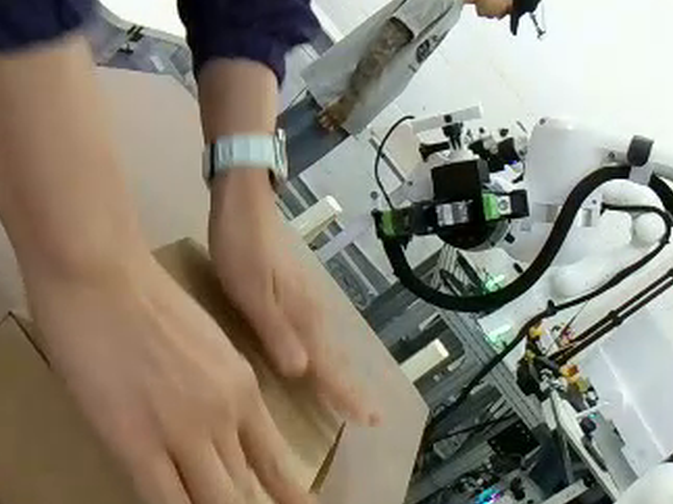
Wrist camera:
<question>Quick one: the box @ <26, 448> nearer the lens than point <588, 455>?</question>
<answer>yes</answer>
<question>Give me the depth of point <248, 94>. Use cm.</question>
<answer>approx. 55.1 cm</answer>
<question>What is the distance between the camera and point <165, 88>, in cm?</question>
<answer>approx. 97.6 cm</answer>
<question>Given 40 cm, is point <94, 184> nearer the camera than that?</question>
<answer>yes</answer>
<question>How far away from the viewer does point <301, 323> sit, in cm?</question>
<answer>approx. 51.0 cm</answer>
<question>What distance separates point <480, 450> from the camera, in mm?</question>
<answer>approx. 2572 mm</answer>
